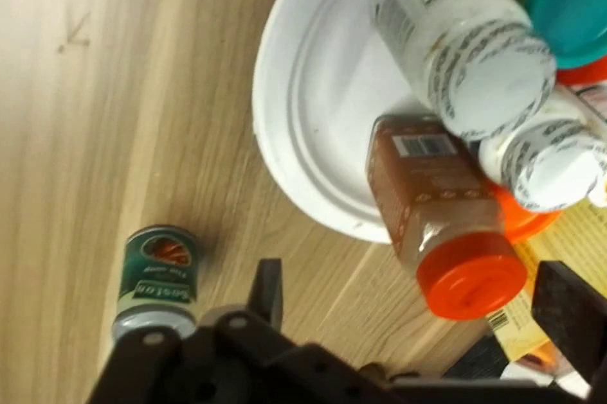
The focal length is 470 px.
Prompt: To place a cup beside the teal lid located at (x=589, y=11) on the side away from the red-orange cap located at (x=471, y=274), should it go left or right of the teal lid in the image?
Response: Right

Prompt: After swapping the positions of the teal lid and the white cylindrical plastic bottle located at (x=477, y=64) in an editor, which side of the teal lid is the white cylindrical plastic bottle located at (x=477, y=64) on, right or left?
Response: Right

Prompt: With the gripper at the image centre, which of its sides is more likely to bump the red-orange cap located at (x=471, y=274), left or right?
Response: Right

